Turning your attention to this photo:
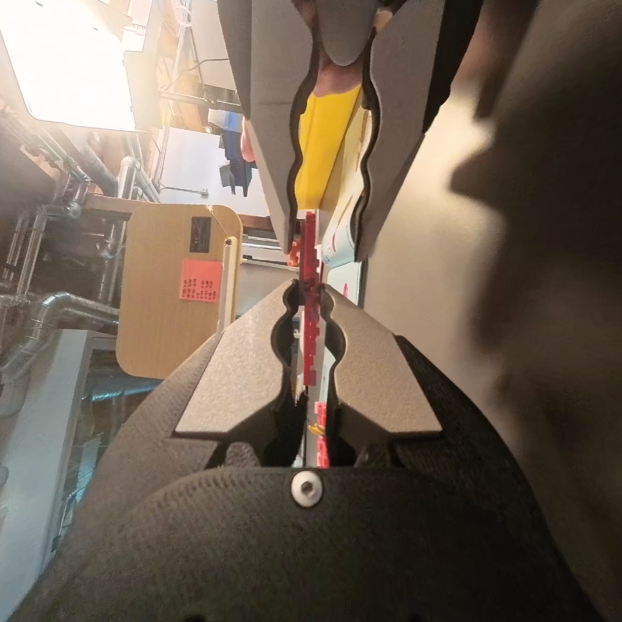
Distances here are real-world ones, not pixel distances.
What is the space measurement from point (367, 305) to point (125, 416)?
5212 mm

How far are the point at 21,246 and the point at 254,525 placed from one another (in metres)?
3.626

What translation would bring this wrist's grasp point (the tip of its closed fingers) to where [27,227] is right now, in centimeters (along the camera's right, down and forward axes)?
(-265.5, -76.9, 229.0)

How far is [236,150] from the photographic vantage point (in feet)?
7.042

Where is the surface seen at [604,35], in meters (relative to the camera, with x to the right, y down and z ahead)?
(0.085, -0.080, 0.076)

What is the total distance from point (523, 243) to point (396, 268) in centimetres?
9.5

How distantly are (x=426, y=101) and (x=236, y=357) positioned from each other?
12.7cm

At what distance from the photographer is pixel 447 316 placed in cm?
13.1

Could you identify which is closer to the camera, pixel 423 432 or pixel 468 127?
pixel 423 432

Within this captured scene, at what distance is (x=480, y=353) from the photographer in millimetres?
109

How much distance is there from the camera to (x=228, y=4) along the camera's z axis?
3.90 inches

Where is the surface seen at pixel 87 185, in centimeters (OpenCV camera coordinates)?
(-221.2, -124.0, 258.4)

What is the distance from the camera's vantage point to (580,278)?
3.02 inches

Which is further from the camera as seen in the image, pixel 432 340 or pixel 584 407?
pixel 432 340

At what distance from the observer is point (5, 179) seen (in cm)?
221.1

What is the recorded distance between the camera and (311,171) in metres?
0.428

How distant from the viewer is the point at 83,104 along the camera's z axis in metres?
0.652

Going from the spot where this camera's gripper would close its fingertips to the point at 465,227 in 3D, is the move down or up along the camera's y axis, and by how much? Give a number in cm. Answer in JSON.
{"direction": "up", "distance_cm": 2.5}

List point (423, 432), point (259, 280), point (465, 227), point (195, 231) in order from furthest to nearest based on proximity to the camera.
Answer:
point (259, 280) → point (195, 231) → point (465, 227) → point (423, 432)

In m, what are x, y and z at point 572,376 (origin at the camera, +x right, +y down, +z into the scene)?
(0.077, 0.019, 0.076)

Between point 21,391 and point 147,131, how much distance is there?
2.787 metres

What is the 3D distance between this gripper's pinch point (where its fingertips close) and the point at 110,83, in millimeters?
968

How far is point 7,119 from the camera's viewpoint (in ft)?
6.717

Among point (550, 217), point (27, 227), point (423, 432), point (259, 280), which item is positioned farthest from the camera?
point (259, 280)

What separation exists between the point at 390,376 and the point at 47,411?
3.384 meters

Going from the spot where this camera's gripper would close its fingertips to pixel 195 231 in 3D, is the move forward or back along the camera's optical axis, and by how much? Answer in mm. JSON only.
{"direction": "forward", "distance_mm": 353}

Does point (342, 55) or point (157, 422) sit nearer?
point (157, 422)
